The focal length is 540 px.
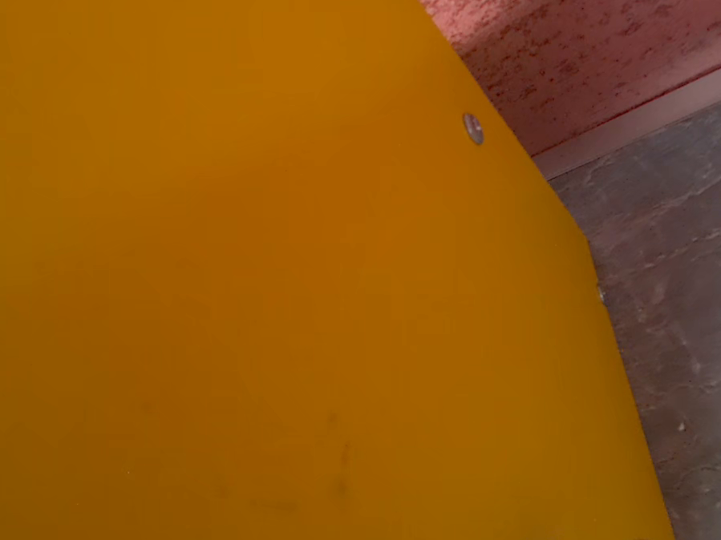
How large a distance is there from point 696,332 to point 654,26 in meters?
0.147

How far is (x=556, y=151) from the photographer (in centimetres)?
34.3

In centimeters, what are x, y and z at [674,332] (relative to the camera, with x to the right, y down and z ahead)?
(14.2, 2.7, 24.5)

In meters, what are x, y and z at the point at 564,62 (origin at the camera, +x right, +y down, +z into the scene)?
(0.110, -0.105, 0.295)

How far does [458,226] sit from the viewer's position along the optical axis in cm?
13.8

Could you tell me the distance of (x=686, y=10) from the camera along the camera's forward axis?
271 millimetres

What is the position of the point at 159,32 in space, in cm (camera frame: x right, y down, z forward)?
(-2.7, -3.0, 7.4)

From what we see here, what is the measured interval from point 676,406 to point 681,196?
0.320 feet

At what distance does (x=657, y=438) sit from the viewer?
0.233m

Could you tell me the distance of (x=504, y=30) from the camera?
0.908 feet

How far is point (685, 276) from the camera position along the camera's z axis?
0.251m

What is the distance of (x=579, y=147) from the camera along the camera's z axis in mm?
331

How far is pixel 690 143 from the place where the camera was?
275 millimetres

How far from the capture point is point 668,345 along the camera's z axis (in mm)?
245
